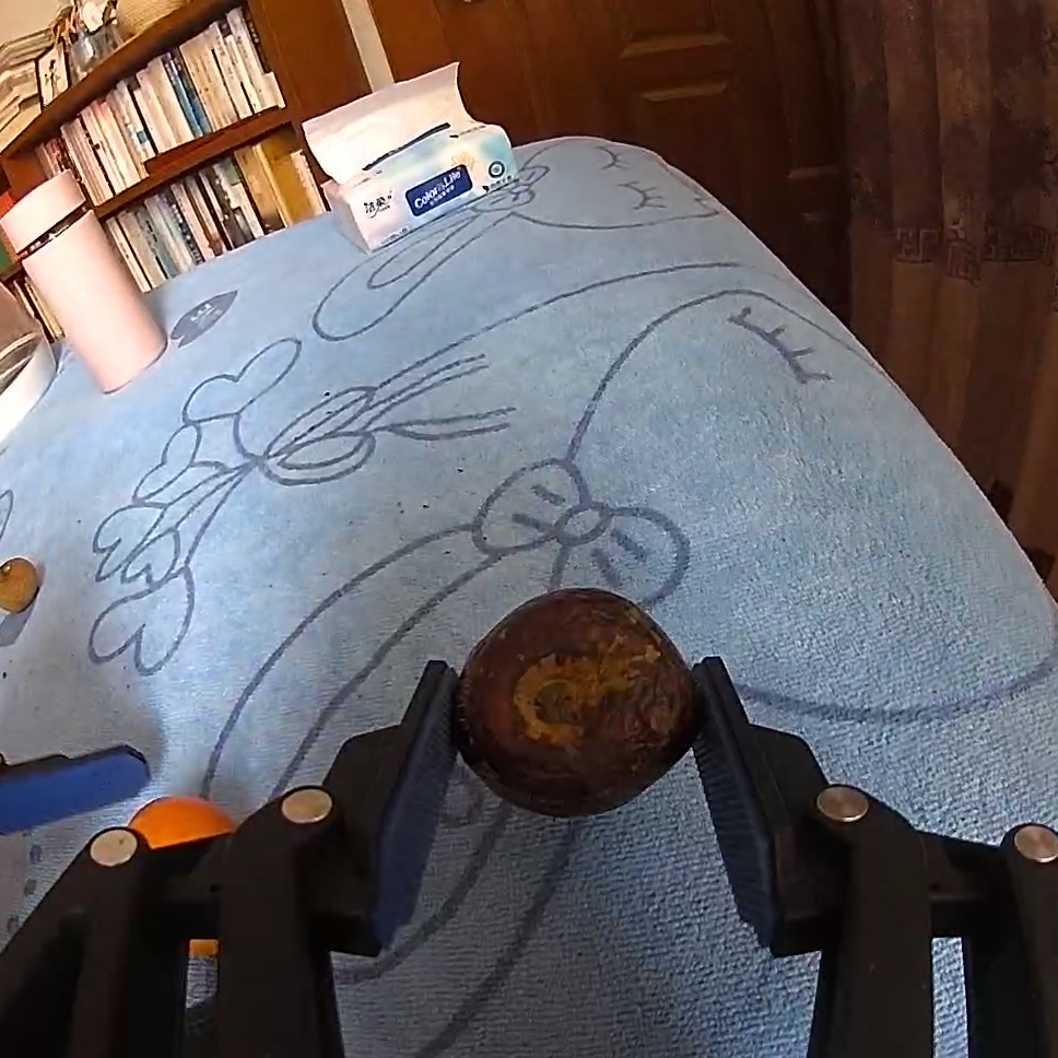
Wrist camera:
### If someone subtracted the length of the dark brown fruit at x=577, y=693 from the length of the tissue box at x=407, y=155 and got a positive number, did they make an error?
No

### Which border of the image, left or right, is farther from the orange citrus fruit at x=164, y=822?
Right

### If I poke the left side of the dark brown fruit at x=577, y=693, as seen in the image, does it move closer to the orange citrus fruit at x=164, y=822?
No

